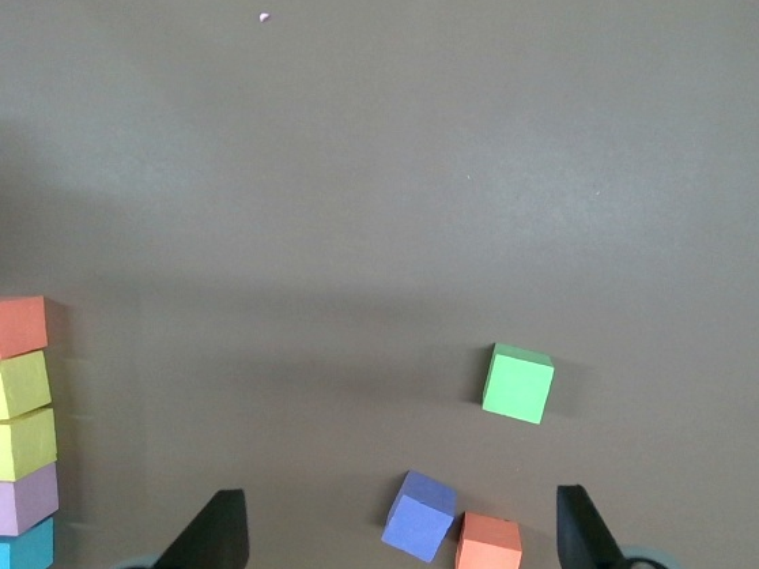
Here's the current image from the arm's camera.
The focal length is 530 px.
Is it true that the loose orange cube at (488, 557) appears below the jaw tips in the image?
yes

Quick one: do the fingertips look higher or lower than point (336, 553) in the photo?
higher

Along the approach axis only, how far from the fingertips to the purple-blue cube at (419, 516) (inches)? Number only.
14.2

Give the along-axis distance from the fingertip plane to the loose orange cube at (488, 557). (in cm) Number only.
35.9

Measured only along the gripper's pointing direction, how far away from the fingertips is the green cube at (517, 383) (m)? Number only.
0.355

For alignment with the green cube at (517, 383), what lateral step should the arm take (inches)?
right by 3.7

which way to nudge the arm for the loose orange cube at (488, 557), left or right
right

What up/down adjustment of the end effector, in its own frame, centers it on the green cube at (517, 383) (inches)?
down by 2.5

